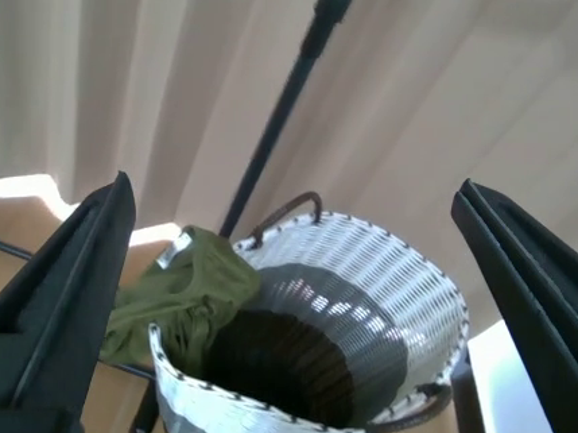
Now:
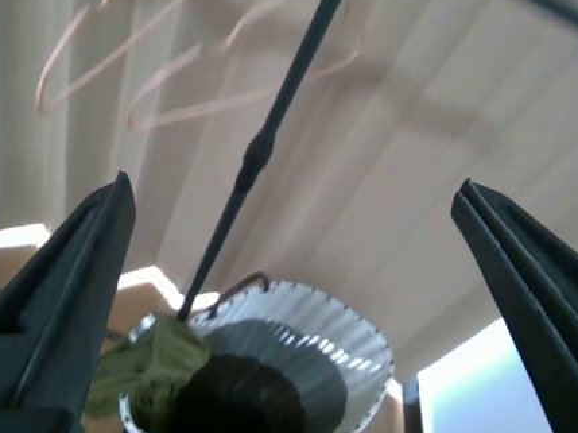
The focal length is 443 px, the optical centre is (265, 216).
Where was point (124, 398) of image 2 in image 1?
[155, 332]
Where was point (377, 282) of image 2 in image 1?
[429, 233]
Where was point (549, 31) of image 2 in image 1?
out of view
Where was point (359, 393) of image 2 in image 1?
[422, 349]
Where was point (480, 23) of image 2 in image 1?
out of view
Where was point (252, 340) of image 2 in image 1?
[292, 292]
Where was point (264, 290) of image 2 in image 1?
[314, 221]
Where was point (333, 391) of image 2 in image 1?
[388, 350]
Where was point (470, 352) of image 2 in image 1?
hidden
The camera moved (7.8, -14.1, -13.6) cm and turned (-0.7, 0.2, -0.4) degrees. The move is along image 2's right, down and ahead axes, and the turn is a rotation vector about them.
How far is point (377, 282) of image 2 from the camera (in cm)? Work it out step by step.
Match in image 1: (429, 233)
Lens distortion: small
Without the rotation = (429, 233) rotated by (0.7, -0.2, 0.4) degrees = (427, 229)
Disparity in y = 229 - 282 = -53 px
Pixels from centre = 229 - 216 = 13 px
Depth = (focal length * move down - pixels from centre * move ahead) / disparity = (443 * (-14.1) - 13 * (-13.6)) / (-53) = (-6246.3 - (-176.8)) / (-53) = -6069.5 / (-53) = 114.5 cm
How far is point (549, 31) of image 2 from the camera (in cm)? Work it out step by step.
Match in image 1: out of view, so can't triangulate
Depth ≈ 70.0 cm
